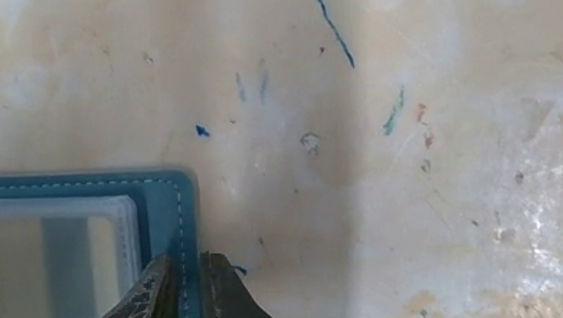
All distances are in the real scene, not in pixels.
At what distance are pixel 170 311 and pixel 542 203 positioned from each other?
0.270 ft

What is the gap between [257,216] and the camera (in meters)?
0.148

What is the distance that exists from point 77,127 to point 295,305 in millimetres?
70

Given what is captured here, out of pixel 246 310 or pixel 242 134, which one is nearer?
pixel 246 310

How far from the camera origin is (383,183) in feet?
0.471

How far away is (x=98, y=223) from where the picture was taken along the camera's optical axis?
0.500 ft

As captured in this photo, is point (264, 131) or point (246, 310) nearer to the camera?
point (246, 310)

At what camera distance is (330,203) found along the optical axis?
0.145 metres

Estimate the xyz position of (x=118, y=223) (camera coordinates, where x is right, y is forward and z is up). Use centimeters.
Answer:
(-4.1, 15.2, -1.6)

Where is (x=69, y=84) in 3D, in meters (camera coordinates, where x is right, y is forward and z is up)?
(-0.053, 0.152, 0.019)

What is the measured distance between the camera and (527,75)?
0.452 ft

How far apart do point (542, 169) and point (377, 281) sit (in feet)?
0.139

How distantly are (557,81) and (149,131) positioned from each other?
91 mm

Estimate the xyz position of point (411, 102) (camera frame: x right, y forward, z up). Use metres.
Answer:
(0.028, 0.141, 0.012)

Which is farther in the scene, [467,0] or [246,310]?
[467,0]

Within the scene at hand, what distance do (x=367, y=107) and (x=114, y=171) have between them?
0.063 metres

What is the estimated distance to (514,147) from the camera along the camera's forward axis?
0.139 meters

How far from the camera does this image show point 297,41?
5.65 inches

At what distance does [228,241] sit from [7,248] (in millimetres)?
59

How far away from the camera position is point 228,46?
5.74 inches

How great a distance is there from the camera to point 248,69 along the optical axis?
0.146 metres
